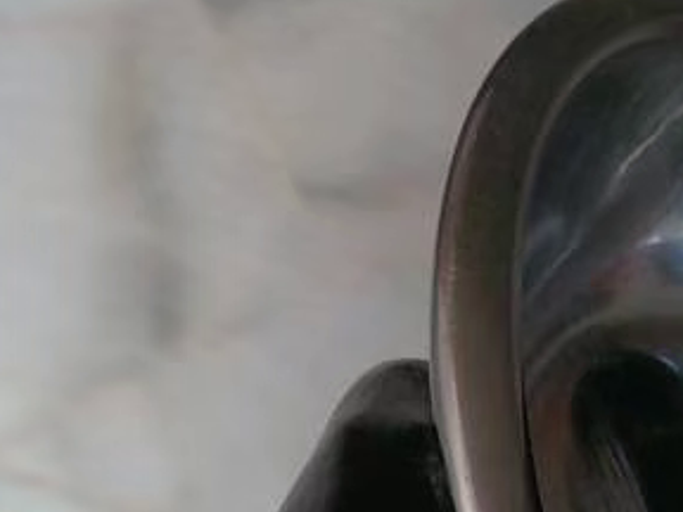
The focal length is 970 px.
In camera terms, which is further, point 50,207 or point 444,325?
point 50,207

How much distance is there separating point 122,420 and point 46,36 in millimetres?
322

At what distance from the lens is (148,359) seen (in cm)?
72.2

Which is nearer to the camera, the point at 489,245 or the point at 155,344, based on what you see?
the point at 489,245

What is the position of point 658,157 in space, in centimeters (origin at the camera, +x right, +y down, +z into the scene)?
(4.7, -1.5, 14.1)

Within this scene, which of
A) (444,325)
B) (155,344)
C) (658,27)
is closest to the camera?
(444,325)

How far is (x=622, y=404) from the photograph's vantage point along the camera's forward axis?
0.080m

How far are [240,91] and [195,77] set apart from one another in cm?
3.8

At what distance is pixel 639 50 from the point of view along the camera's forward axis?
124 millimetres

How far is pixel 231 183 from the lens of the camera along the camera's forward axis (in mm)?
770

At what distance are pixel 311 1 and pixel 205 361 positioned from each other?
0.301m

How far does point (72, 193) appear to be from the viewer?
78.3cm

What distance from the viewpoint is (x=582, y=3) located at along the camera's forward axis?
0.400 feet

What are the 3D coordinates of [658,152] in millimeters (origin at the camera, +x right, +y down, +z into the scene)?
(47, -15, 141)

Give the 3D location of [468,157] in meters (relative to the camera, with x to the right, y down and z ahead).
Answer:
(0.013, -0.010, 0.096)

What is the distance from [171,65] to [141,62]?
25mm

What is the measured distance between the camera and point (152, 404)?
0.704 meters

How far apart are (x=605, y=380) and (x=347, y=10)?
2.428 ft

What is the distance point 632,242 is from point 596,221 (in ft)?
0.043

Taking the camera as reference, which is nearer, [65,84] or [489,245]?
[489,245]

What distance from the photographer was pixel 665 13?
12.7 cm

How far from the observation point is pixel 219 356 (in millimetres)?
717

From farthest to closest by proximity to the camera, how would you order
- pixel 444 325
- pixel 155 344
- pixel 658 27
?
pixel 155 344
pixel 658 27
pixel 444 325
